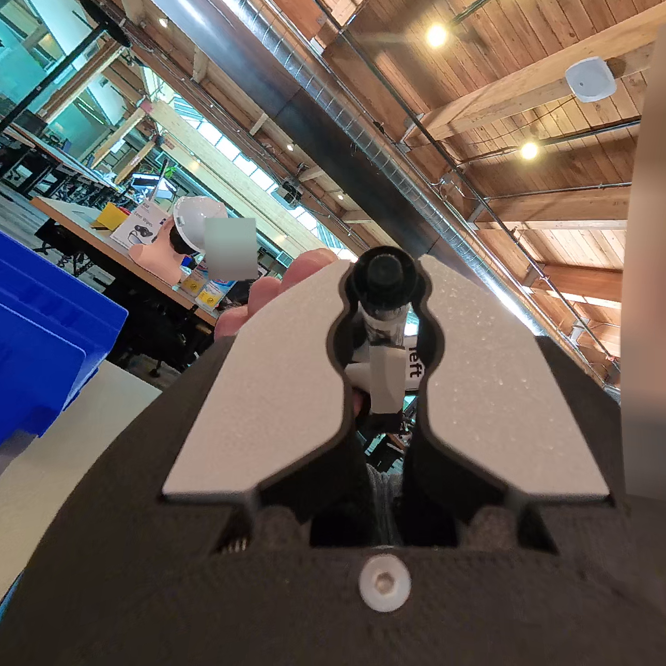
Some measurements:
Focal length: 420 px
From the lens, point 245,75 is about three hundred eighty-six centimetres away.
Measured from the camera, the farther of point 603,82 and point 597,117 is point 597,117.
The distance from the camera to point 469,292 is ten centimetres.
Measured in 3D, the distance from point 245,75 to point 603,82 is three hundred fourteen centimetres.
For point 492,451 versus point 558,32, closer to the camera is point 492,451.
The camera's distance to point 94,639 comes out to five centimetres.
